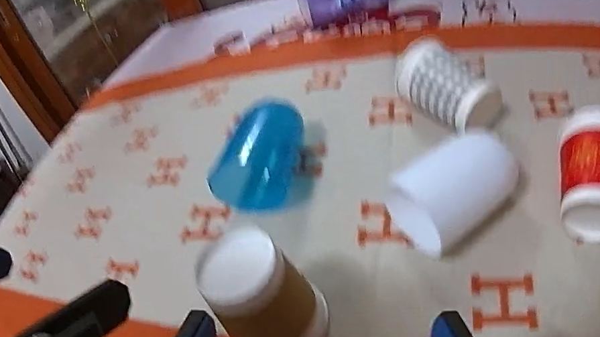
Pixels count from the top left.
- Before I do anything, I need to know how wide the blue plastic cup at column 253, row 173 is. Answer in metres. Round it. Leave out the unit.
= 0.07
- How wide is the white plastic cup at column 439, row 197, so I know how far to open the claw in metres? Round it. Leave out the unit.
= 0.06
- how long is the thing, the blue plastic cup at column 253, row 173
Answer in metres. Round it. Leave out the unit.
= 0.11
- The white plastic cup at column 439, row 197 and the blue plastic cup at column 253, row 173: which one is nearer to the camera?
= white plastic cup
